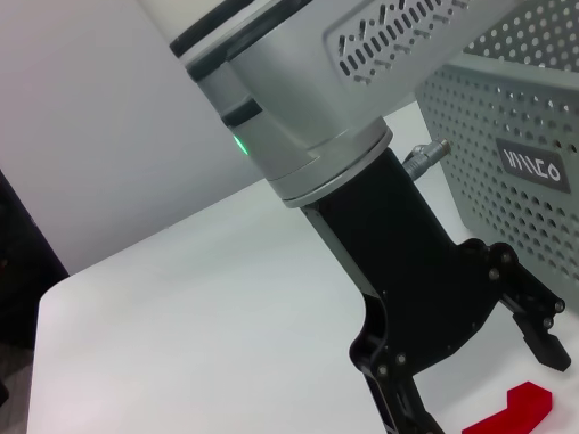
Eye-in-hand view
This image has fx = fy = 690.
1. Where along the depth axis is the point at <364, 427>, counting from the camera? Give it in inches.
15.0 inches.
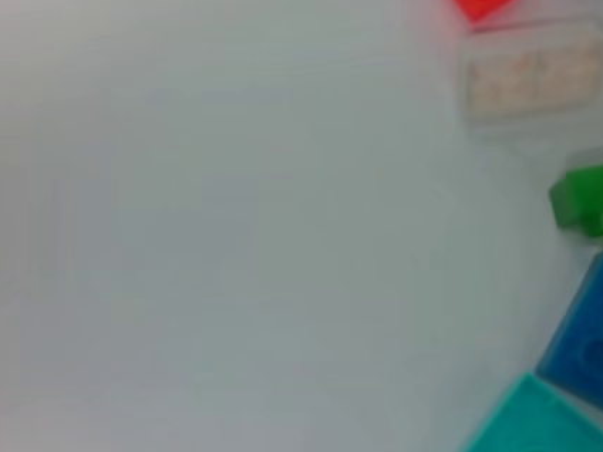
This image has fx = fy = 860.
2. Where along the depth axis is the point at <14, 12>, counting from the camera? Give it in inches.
8.4 inches.
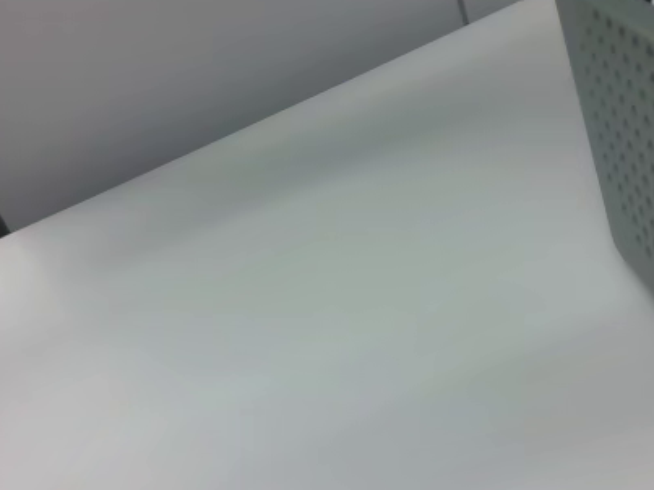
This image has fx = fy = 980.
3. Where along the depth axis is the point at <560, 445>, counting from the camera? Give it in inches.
15.1 inches.
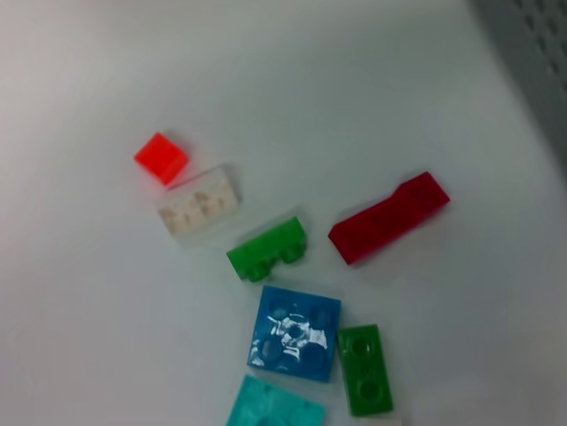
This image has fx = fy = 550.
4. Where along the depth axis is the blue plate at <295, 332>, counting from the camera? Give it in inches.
8.3 inches.
